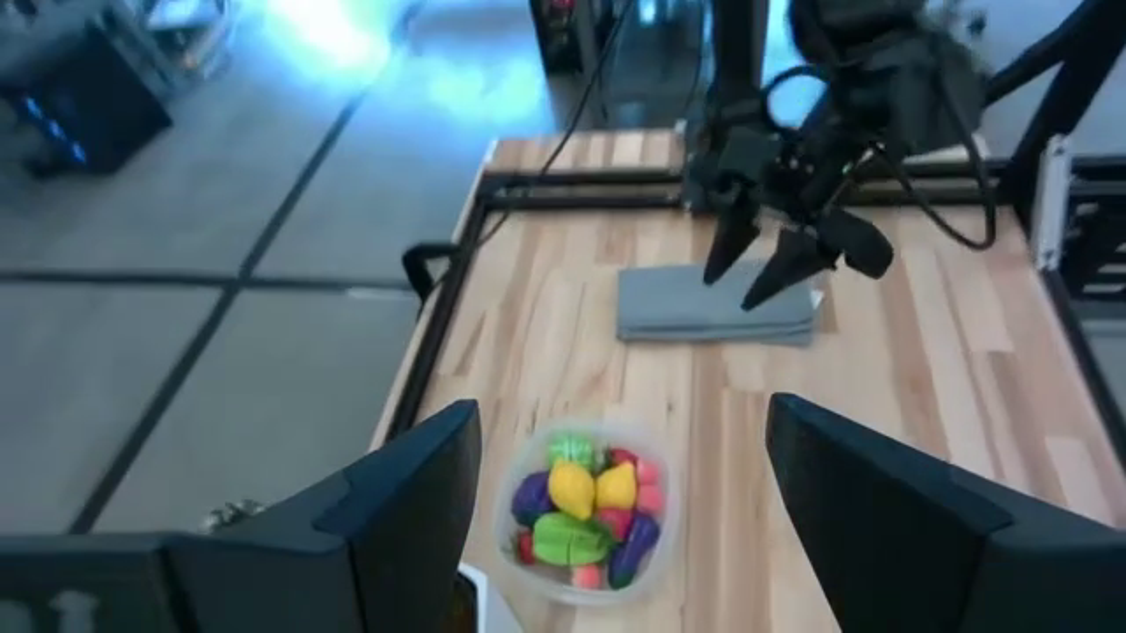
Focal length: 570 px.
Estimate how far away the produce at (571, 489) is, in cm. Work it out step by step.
Real size ≈ 4.6 cm
Edge pixels: (571, 463), (571, 514)
Size in pixels = 514 - 463 = 51 px
Distance = focal length × real size / size in pixels = 570 × 4.6 / 51 = 51.4 cm
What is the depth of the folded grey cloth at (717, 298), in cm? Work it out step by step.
Real size ≈ 24.4 cm
Edge pixels: (619, 296), (821, 302)
Size in pixels = √((821 - 619)² + (302 - 296)²) = 202 px
Distance = focal length × real size / size in pixels = 570 × 24.4 / 202 = 68.9 cm
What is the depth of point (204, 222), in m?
2.46
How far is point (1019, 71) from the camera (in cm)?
62.0
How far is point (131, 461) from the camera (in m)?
1.74
